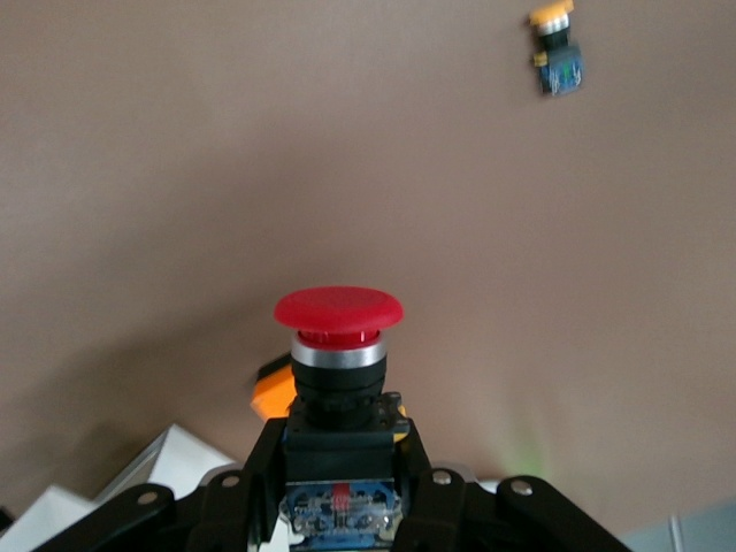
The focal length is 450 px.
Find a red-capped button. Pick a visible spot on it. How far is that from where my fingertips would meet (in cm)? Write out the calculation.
Where the fingertips would meet: pixel (341, 439), depth ≈ 16.4 cm
Red-capped button: pixel (338, 316), depth ≈ 12.7 cm
Forward = object depth − fingertip depth = 12.7 − 16.4 = -3.7 cm
Right of the fingertips ≈ 0.2 cm
Down from the fingertips ≈ -4.9 cm
Distance = √(forward² + right² + down²) = √((-3.7)² + 0.2² + (-4.9)²) = 6.1 cm
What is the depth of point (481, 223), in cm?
51.4
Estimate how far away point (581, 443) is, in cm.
67.5
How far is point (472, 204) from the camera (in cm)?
50.3
